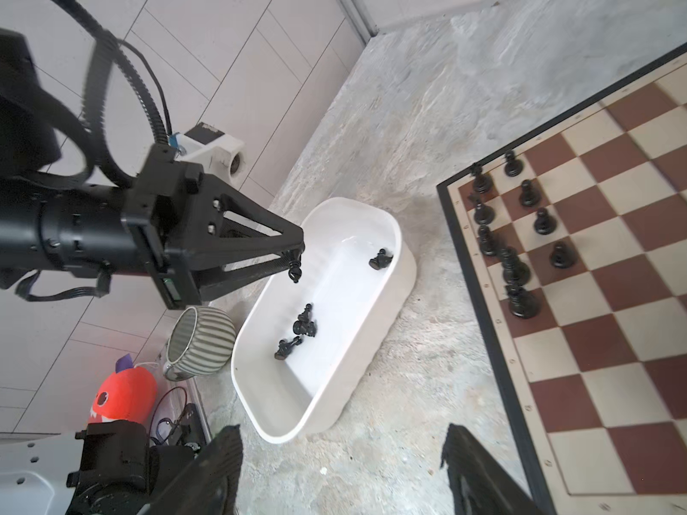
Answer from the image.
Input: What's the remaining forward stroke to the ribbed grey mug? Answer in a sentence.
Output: I'd say 0.293 metres.
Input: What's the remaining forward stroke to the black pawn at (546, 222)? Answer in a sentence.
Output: I'd say 0.163 metres.
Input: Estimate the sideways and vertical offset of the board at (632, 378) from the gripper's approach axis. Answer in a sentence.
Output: You'd move 0.183 metres right and 0.045 metres down.
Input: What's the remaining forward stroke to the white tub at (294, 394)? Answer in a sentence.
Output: I'd say 0.202 metres.
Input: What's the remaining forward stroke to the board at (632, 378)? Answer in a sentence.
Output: I'd say 0.070 metres.
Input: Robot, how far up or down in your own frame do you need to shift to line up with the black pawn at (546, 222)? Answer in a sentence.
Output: Offset is 0.020 metres up.
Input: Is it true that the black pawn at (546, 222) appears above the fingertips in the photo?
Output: Yes.
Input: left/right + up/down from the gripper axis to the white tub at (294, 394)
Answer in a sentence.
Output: You'd move 0.055 metres left and 0.198 metres down.
